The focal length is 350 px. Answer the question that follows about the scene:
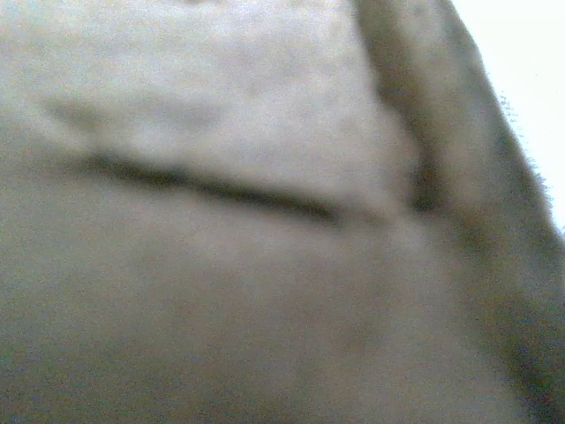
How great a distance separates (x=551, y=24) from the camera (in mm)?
153

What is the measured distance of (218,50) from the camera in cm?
13.8

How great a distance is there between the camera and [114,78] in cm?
11.6

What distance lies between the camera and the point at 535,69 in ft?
0.51

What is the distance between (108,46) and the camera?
12.7cm

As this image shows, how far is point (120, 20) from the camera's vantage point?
0.432 feet

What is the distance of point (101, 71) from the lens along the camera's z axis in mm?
117
